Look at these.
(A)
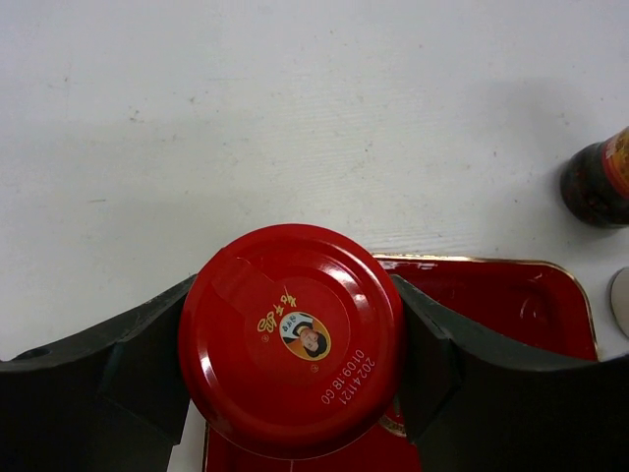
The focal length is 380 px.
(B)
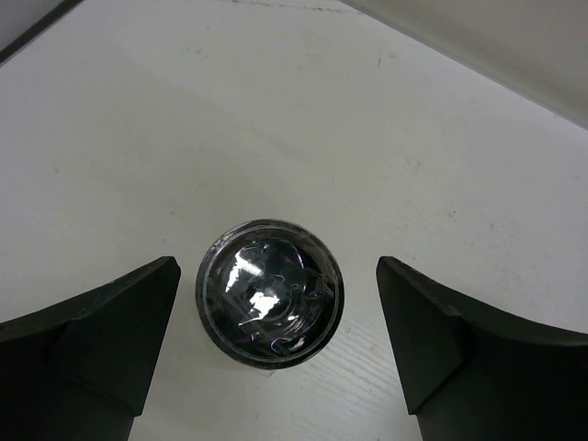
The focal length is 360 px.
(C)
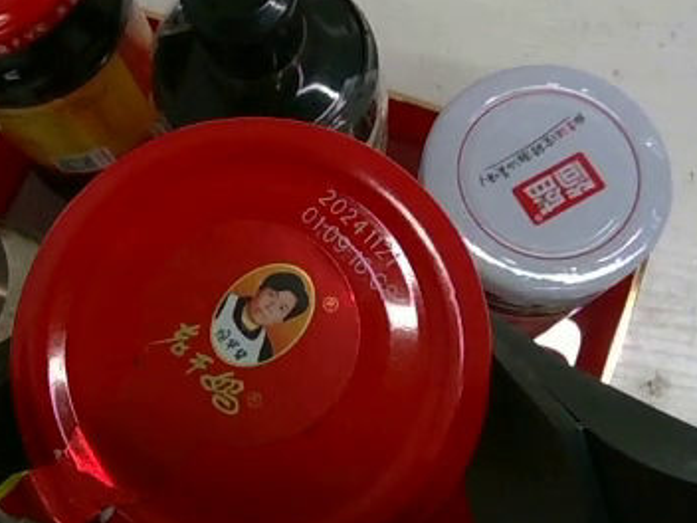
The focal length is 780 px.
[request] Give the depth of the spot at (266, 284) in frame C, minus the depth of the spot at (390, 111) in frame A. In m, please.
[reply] -0.193 metres.
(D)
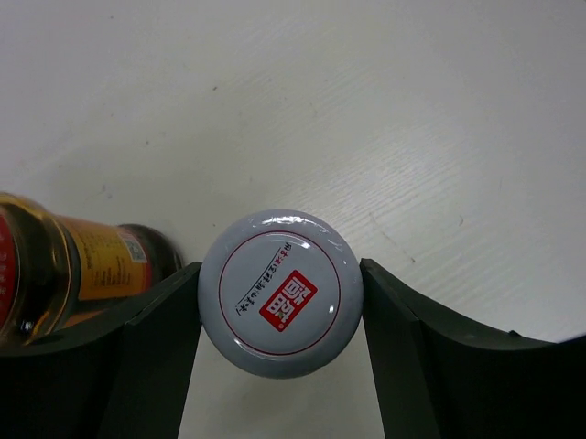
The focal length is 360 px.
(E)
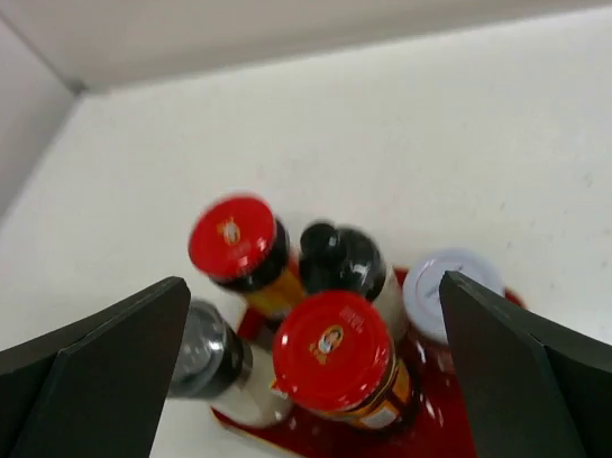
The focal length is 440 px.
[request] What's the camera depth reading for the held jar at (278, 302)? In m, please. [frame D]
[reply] Approximately 0.128 metres.
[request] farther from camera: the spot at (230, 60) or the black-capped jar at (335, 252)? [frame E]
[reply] The spot at (230, 60).
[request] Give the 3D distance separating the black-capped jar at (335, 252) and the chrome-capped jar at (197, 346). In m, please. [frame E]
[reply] Approximately 0.102 metres.
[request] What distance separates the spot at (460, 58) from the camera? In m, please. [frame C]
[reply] Approximately 0.310 metres.
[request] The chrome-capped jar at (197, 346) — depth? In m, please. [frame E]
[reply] Approximately 0.272 metres.
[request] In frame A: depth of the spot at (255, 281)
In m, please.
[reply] Approximately 0.110 metres.
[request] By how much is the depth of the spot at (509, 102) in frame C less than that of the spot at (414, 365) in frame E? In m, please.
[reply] 0.147 metres.
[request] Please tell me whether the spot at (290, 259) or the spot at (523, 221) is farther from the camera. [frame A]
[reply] The spot at (523, 221).
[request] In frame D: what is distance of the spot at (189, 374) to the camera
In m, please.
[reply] Approximately 0.123 metres.
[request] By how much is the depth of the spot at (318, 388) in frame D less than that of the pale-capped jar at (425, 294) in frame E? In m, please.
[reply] 0.061 metres.
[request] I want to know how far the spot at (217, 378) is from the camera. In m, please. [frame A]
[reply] Approximately 0.101 metres.
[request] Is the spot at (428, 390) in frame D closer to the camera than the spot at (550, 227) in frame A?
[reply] Yes.
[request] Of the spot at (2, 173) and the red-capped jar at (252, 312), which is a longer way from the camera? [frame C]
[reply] The spot at (2, 173).
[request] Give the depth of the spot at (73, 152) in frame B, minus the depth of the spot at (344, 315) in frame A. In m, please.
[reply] 0.184 metres.
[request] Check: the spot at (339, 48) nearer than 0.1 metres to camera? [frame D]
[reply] No.
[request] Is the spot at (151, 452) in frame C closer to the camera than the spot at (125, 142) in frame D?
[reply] Yes.
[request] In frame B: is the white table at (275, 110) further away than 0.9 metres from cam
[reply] No.
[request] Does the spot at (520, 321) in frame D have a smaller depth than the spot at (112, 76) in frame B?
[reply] Yes.
